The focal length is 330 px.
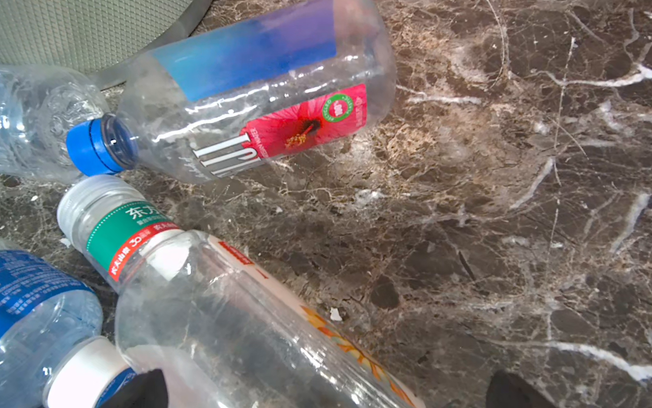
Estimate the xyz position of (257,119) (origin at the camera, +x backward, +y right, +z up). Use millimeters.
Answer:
(-163, -34, 39)

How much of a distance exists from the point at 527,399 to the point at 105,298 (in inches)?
8.58

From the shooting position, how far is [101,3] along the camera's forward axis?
0.198 m

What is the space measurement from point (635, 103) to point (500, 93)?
0.270ft

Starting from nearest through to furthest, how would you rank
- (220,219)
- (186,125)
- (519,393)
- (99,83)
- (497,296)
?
1. (519,393)
2. (186,125)
3. (497,296)
4. (220,219)
5. (99,83)

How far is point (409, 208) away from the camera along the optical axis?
202 mm

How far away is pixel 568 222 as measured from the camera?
193 millimetres

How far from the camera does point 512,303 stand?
0.601 ft

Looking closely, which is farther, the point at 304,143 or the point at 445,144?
the point at 445,144

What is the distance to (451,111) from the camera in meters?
0.219

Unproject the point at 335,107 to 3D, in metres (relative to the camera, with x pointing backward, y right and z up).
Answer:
(-0.169, 0.005, 0.046)

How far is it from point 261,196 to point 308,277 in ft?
0.186

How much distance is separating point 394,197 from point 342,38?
91 mm

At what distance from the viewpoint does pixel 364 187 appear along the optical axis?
208 mm

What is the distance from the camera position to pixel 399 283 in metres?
0.190

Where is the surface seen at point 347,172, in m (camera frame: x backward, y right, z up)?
(-0.212, 0.014, 0.018)

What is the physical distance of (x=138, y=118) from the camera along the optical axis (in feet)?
0.549

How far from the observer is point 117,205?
0.165 m

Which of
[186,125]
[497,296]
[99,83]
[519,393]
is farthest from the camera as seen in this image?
[99,83]

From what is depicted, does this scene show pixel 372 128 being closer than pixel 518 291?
No

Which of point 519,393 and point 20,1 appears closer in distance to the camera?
point 519,393

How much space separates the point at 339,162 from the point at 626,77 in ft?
0.641

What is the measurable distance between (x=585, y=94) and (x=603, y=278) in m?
0.111
